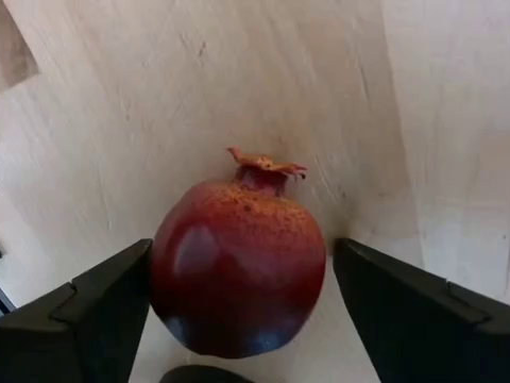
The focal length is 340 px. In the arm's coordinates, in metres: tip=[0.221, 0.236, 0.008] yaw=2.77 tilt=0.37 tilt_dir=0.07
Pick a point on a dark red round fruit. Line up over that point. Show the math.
Dark red round fruit: pixel (237, 279)
Spot straight below the gripper: (242, 250)
Gap right in the image ≈ 0.005 m
Gap up in the image ≈ 0.013 m (measured in the arm's xy plane; from this camera angle, the point appears below the landing spot)
Image right, in the arm's axes = (cos(yaw), sin(yaw)) = (cos(2.77), sin(2.77)) = (-0.932, 0.363)
Image up, in the arm's axes = (-sin(yaw), cos(yaw)) = (-0.363, -0.932)
Move = gap right × image right + gap up × image up = 0.005 × (-0.932, 0.363) + 0.013 × (-0.363, -0.932) = (-0.009, -0.010) m
New position = tip + move = (0.221, 0.236) + (-0.009, -0.010) = (0.212, 0.226) m
Length of the move = √((-0.009)² + (-0.010)²) = 0.013 m
Already lined up (within 0.02 m)? 0.013 < 0.02, so yes
